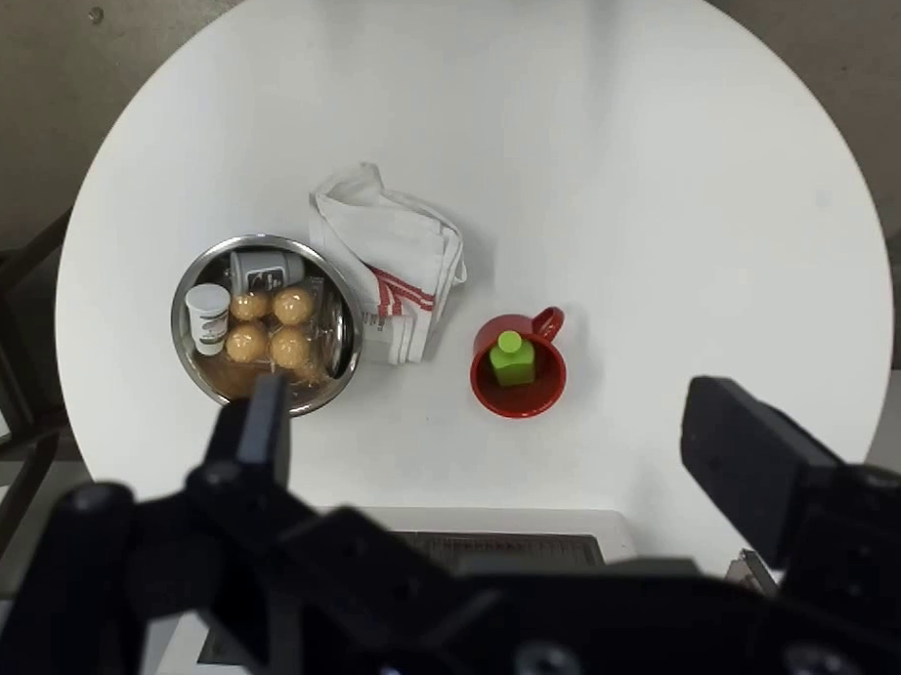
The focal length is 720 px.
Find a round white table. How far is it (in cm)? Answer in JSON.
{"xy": [662, 207], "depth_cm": 72.5}
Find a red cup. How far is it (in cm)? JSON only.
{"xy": [519, 401], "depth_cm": 73.6}
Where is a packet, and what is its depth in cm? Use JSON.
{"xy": [327, 323], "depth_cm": 74.3}
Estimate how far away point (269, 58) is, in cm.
72.6
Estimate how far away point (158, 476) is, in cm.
90.7
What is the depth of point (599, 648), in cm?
8.4
